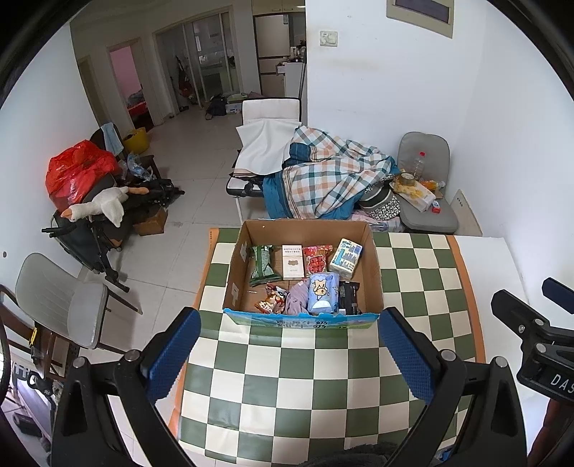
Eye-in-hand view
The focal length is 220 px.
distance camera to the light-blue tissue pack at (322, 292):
50.0 centimeters
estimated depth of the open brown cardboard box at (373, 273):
48.8 centimeters
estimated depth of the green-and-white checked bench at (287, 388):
41.7 centimeters
